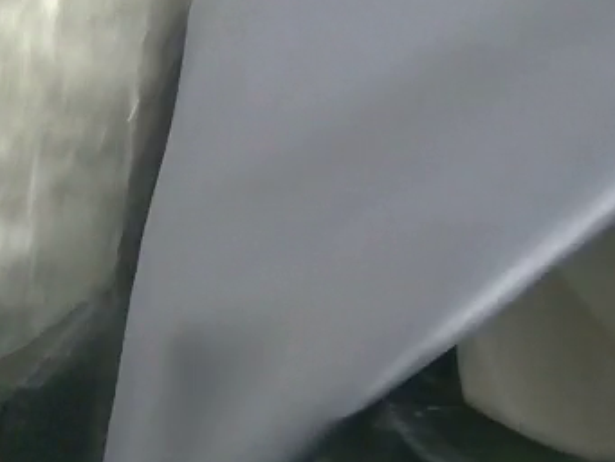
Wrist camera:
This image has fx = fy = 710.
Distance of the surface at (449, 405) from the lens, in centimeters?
The camera is separated from the surface at (449, 405) by 9.1 cm.
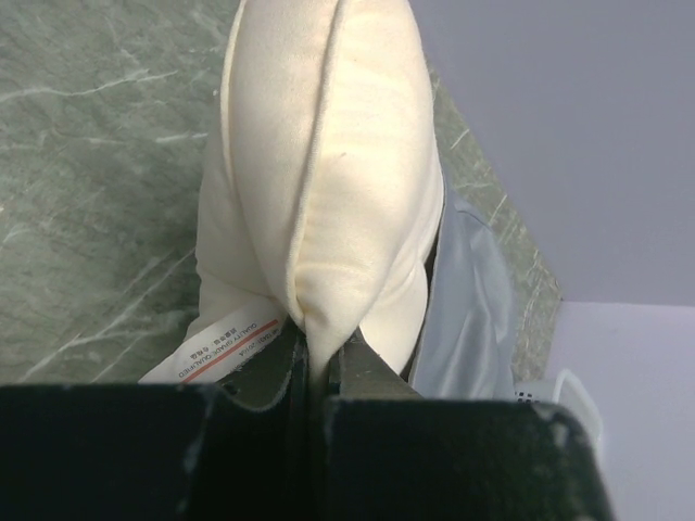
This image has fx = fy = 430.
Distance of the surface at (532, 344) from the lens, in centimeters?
The camera is separated from the surface at (532, 344) by 78.7 cm.
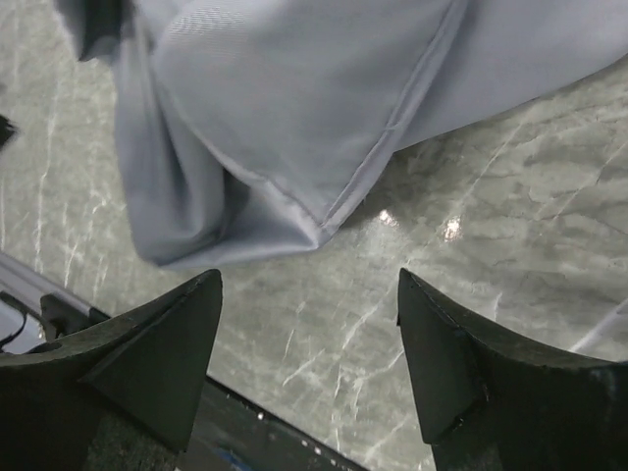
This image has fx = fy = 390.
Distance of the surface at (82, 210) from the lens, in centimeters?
The camera is separated from the surface at (82, 210) by 35.8 cm.
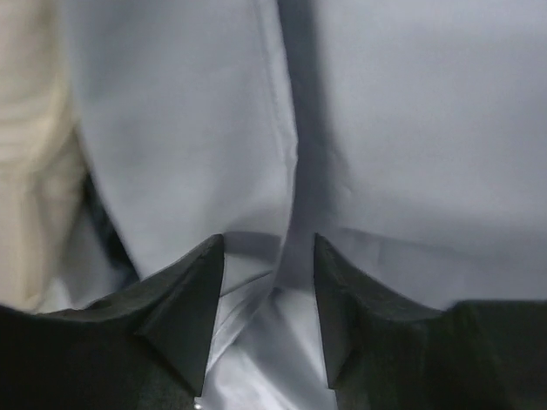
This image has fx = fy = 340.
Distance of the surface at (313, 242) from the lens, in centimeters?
The camera is separated from the surface at (313, 242) by 16.3 cm.
